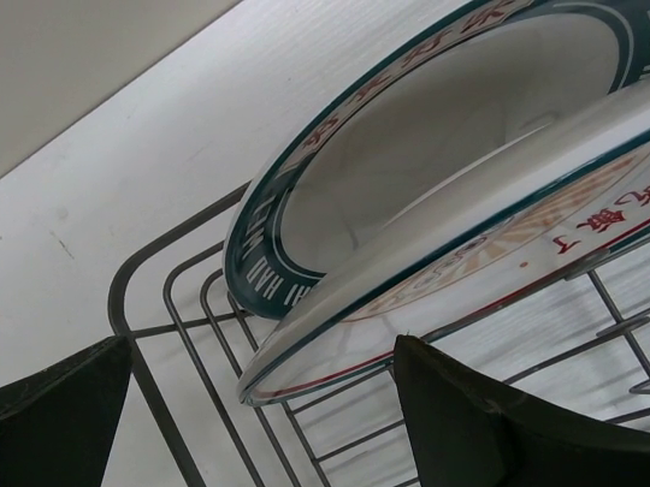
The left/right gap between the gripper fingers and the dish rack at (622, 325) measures 7.4 inches to the right.
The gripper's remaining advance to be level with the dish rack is 2.4 inches.
